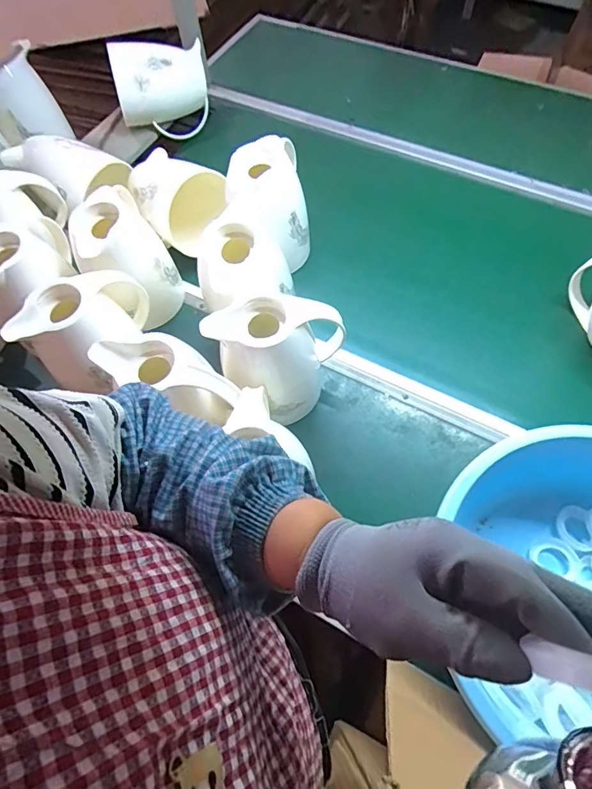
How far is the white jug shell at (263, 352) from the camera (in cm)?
61.7
